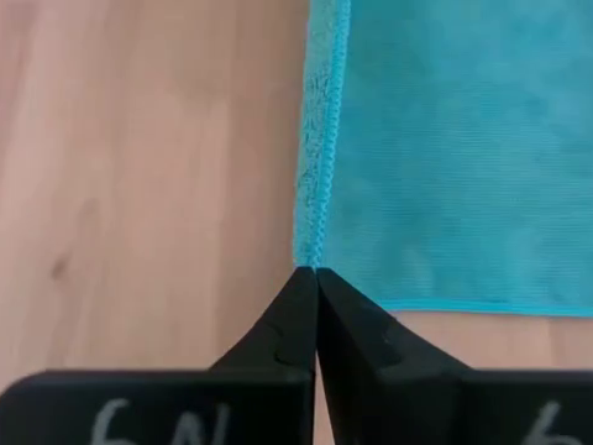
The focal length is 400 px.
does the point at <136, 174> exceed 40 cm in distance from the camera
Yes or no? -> No.
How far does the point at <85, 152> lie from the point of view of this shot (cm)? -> About 17.4 cm.
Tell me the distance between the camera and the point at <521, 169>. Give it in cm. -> About 18.6 cm.
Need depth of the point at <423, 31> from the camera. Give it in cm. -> About 19.5 cm.
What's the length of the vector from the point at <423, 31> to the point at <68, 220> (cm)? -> About 18.5 cm.
